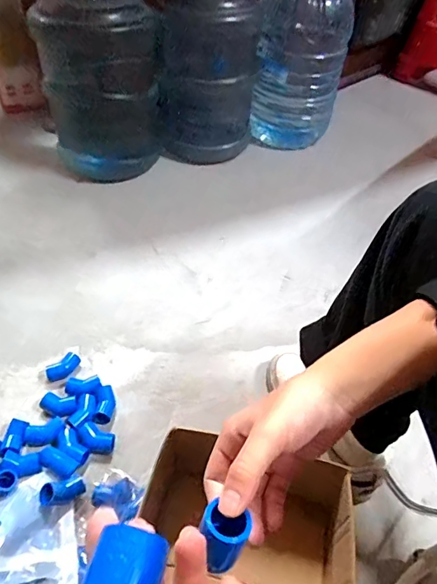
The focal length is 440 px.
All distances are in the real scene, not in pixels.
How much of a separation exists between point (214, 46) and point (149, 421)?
0.81m

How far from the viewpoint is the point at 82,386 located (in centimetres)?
70.2

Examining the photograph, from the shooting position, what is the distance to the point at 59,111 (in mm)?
1013

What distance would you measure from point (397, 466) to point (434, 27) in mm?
1290

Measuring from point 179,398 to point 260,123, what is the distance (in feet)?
2.72

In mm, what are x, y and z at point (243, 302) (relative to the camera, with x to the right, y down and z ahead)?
(50, 20, 875)

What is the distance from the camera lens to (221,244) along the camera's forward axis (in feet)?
3.26

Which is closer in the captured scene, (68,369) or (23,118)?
(68,369)

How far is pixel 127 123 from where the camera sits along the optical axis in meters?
1.07

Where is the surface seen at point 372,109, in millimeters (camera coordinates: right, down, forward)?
(485, -573, 1366)

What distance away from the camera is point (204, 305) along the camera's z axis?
87.3cm

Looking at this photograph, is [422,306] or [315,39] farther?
[315,39]

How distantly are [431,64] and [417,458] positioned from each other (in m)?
1.45

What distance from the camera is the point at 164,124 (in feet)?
3.62

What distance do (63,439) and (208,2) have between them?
86.9 cm

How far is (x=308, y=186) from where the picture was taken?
139.7cm

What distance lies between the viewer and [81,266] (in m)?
0.91

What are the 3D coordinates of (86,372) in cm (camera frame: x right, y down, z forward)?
(-21.7, 13.2, 74.6)

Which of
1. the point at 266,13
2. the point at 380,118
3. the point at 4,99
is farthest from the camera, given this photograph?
the point at 380,118

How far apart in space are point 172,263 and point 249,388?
34.3cm

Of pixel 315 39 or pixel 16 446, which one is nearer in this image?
pixel 16 446

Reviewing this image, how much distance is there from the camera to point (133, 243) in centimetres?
97.9

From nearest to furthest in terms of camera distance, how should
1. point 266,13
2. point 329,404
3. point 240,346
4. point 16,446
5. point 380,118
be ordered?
1. point 329,404
2. point 16,446
3. point 240,346
4. point 266,13
5. point 380,118
